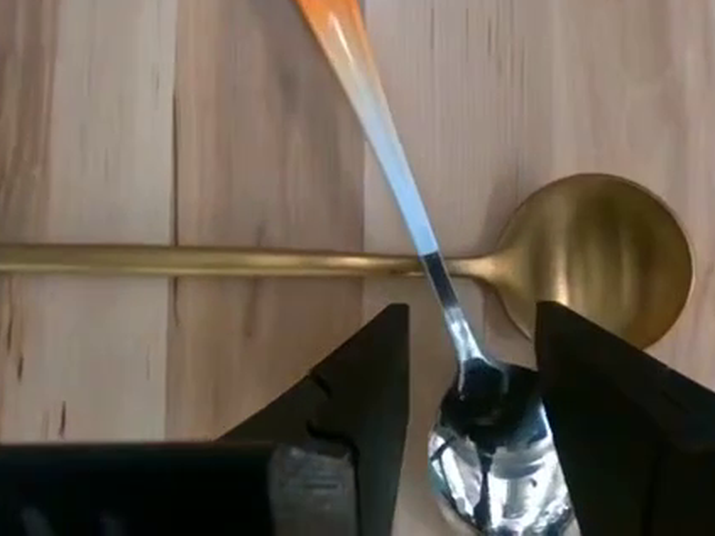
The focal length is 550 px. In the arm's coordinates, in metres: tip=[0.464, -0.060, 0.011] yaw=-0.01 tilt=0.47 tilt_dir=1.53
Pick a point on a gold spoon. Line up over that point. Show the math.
Gold spoon: at (592, 257)
Where the gripper would land: (473, 322)
Gap right in the image: about 0.025 m
Gap up in the image: about 0.013 m
Image right, in the arm's axes = (cos(yaw), sin(yaw)) = (cos(-0.01), sin(-0.01)) = (1.000, -0.010)
Image up, in the arm's axes = (-sin(yaw), cos(yaw)) = (0.010, 1.000)
Move = gap right * image right + gap up * image up = 0.025 * (1.000, -0.010) + 0.013 * (0.010, 1.000) = (0.025, 0.013) m
New position = tip + move = (0.464, -0.060) + (0.025, 0.013) = (0.489, -0.047) m
Length of the move = sqrt(0.025^2 + 0.013^2) = 0.028 m
Lined up to begin with (within 0.02 m)? 0.028 >= 0.02, so no
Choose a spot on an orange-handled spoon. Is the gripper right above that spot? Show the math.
Orange-handled spoon: at (379, 141)
Where the gripper would land: (473, 322)
Gap right in the image: about -0.020 m
Gap up in the image: about 0.040 m
Image right, in the arm's axes = (cos(yaw), sin(yaw)) = (cos(-0.01), sin(-0.01)) = (1.000, -0.010)
Image up, in the arm's axes = (-sin(yaw), cos(yaw)) = (0.010, 1.000)
Move = gap right * image right + gap up * image up = -0.020 * (1.000, -0.010) + 0.040 * (0.010, 1.000) = (-0.020, 0.040) m
New position = tip + move = (0.464, -0.060) + (-0.020, 0.040) = (0.444, -0.020) m
Length of the move = sqrt((-0.020)^2 + 0.040^2) = 0.045 m
Lined up (within 0.02 m)? 0.045 >= 0.02, so no
